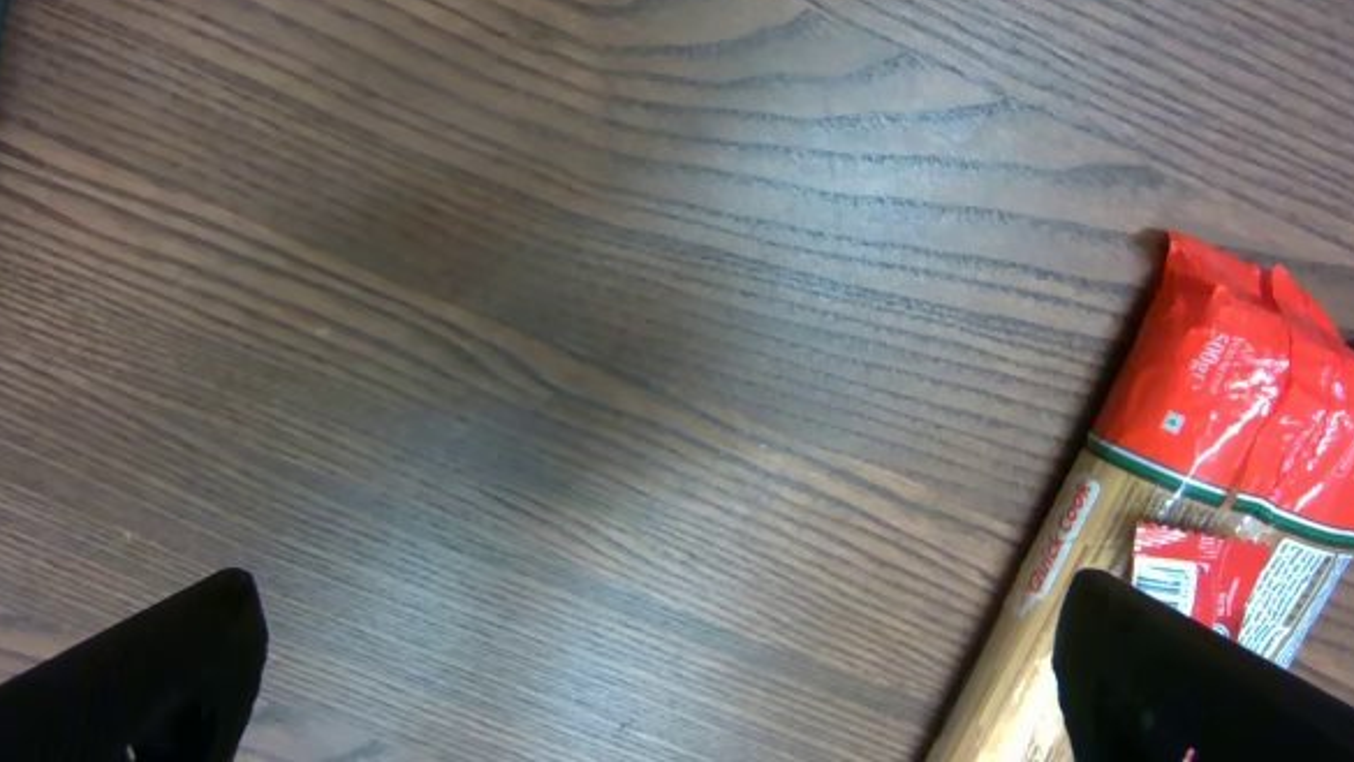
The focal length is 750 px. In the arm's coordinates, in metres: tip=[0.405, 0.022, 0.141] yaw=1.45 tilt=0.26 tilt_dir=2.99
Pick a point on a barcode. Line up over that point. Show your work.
Barcode: at (1163, 575)
Going straight down, the gripper lands at: (642, 364)
Offset right in the picture ≈ 0.149 m
Offset up in the picture ≈ -0.052 m
Picture right, in the arm's axes = (cos(yaw), sin(yaw)) = (cos(1.45), sin(1.45)) = (0.121, 0.993)
Picture up, in the arm's axes = (-sin(yaw), cos(yaw)) = (-0.993, 0.121)
Move = offset right · picture right + offset up · picture up = 0.149 · (0.121, 0.993) + (-0.052) · (-0.993, 0.121) = (0.070, 0.142) m
Goal = tip + move = (0.405, 0.022) + (0.070, 0.142) = (0.475, 0.164) m
Distance to move = √(0.070² + 0.142²) = 0.158 m
Lined up already (within 0.02 m)? 0.158 ≥ 0.02, so no
